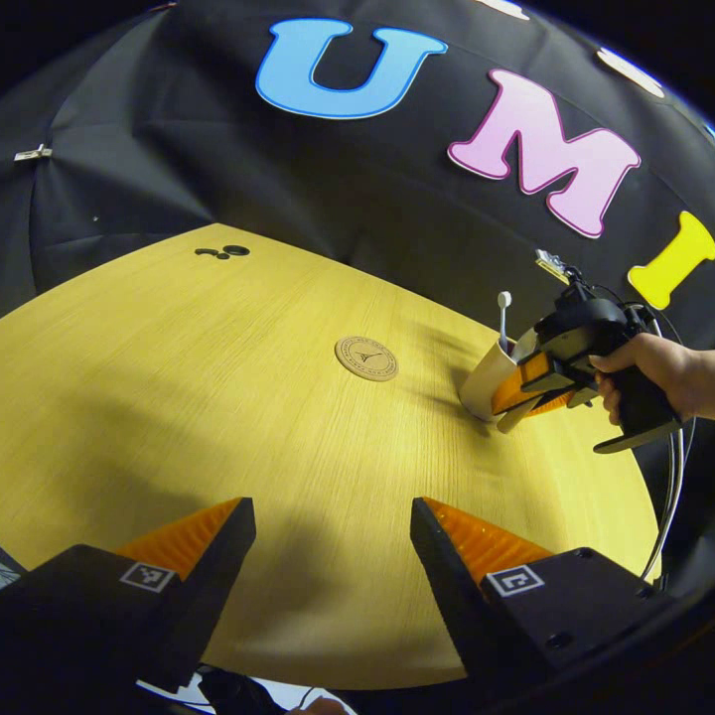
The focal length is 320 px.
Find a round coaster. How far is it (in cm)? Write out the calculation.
Pixel: (362, 354)
Edges: (336, 343), (397, 373)
Size in the image = sqrt((397 - 336)**2 + (373 - 343)**2) = 68 px
Actual size ~ 9.3 cm
Depth = focal length * actual size / size in the image = 320 * 9.3 / 68 = 43.8 cm
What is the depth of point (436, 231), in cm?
55.5
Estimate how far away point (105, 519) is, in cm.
15.6
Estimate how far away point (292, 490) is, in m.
0.24
